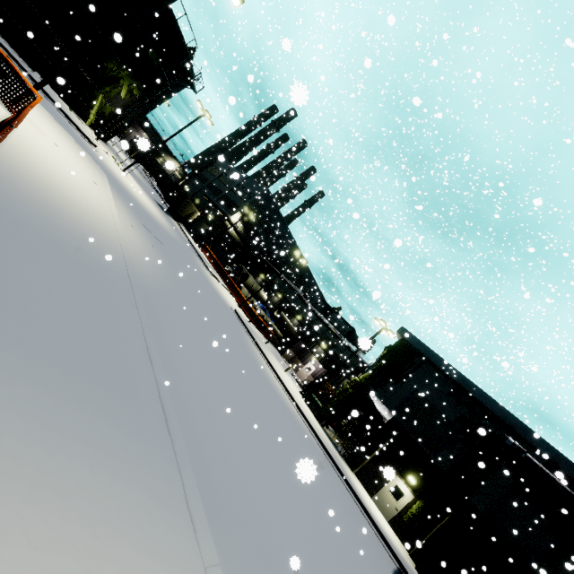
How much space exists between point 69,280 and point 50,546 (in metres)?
4.48

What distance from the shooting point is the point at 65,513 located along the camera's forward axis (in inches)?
105

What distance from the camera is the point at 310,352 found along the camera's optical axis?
37.5 metres

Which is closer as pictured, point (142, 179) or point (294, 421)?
point (294, 421)

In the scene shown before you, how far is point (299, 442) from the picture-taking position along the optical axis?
14016mm

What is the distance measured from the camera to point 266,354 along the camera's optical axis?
979 inches

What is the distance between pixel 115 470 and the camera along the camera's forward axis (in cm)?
346

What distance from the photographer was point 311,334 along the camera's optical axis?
1558 inches

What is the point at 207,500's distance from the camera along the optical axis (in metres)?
5.04

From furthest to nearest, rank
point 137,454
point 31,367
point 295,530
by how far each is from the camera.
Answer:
1. point 295,530
2. point 137,454
3. point 31,367

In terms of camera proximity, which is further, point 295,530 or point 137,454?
point 295,530

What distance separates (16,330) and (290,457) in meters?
10.1

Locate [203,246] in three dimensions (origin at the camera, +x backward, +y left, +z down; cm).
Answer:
(-4672, 1365, -664)

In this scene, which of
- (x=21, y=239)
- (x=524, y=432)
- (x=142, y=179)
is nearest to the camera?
(x=21, y=239)

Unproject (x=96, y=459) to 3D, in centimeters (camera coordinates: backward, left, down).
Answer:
(-334, 222, 201)

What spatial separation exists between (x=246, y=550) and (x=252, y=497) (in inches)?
57.5

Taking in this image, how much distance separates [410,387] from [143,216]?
23958 millimetres

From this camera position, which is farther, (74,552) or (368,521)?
(368,521)

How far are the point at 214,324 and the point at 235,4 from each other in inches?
585

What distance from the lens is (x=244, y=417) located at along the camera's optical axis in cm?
966

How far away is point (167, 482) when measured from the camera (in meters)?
4.08

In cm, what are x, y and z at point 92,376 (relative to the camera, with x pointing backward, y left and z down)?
(-423, 286, 132)

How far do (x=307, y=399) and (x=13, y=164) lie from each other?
23519 mm
